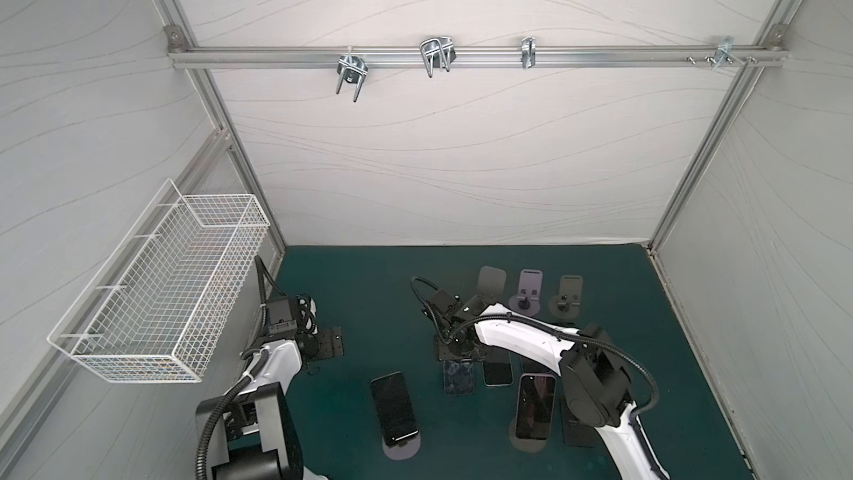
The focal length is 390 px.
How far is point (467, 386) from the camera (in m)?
0.929
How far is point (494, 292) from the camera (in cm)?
102.3
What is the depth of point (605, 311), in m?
1.093
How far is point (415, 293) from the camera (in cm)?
79.5
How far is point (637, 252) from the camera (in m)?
1.256
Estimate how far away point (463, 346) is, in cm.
71.6
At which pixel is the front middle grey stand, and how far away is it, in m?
(524, 444), 0.855 m
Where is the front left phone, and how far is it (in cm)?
(397, 418), 78.8 cm
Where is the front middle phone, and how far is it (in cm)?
(535, 421), 79.6 cm
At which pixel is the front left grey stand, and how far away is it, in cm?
(410, 447), 84.9 cm
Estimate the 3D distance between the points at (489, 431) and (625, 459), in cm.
32.5
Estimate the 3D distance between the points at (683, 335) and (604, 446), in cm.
55.5
